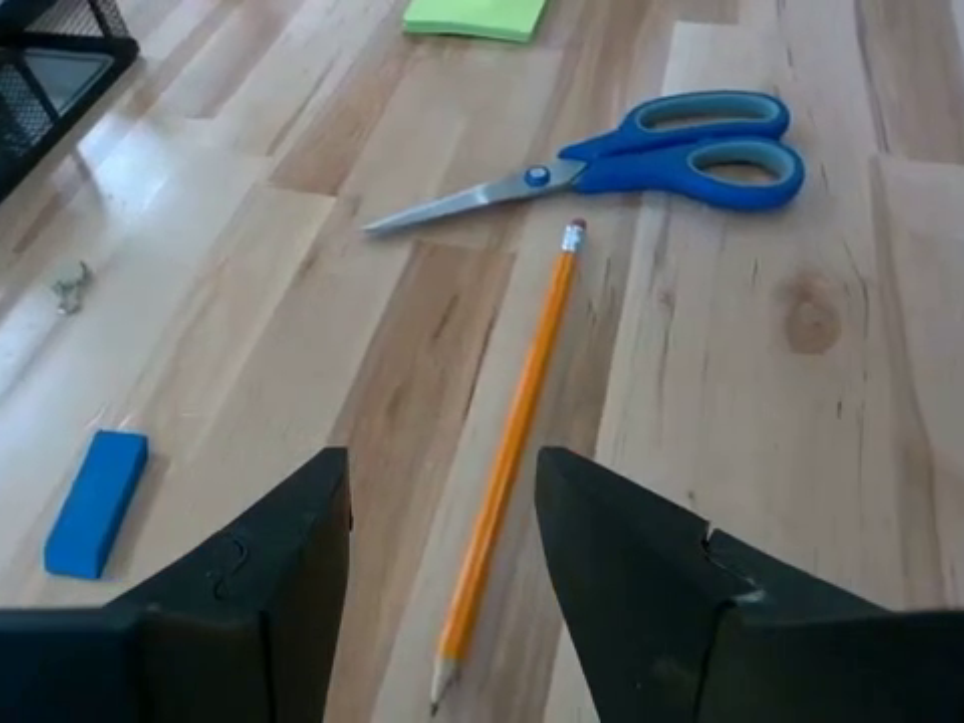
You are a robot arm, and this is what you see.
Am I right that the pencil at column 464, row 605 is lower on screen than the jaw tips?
yes
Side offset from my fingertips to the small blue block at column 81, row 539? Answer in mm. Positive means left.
114
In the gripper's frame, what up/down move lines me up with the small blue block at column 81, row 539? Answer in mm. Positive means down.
71
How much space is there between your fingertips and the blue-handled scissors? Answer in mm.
223
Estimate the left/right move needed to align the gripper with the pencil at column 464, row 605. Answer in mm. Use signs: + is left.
-10
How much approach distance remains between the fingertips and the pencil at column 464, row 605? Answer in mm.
58
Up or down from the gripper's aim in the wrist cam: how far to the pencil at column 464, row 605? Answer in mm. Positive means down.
74
